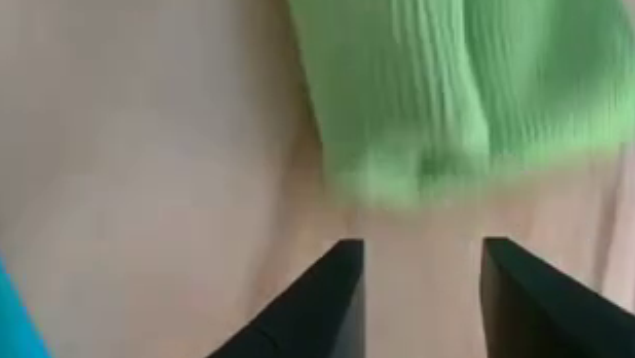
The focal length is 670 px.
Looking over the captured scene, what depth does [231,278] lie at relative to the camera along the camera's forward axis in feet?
0.450

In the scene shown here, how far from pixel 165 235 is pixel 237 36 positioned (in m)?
0.047

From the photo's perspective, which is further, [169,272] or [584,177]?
[584,177]

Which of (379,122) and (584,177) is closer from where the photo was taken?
(379,122)

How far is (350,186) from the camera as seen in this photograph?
0.484 feet

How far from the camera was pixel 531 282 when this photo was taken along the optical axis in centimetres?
8.5

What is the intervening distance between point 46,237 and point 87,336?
0.79 inches

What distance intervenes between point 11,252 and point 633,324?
106 millimetres

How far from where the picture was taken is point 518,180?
161 millimetres

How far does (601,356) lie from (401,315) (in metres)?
0.082

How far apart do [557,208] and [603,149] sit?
22mm

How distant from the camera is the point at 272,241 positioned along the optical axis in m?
0.141

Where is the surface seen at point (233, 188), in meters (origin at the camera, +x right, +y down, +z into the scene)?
(-0.017, 0.002, 0.141)

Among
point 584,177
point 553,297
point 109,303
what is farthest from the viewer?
point 584,177

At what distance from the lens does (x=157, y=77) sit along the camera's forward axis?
0.463ft

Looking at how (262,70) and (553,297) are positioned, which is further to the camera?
(262,70)

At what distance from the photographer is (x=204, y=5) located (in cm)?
14.7

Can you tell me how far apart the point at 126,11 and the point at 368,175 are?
0.062m

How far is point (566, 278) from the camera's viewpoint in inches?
3.40

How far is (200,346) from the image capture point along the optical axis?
133 millimetres

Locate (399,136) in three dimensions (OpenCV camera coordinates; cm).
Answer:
(1.7, -0.9, 13.9)

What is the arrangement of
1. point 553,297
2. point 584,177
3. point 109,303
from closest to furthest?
1. point 553,297
2. point 109,303
3. point 584,177

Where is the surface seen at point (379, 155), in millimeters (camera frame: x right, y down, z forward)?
(13, -5, 142)
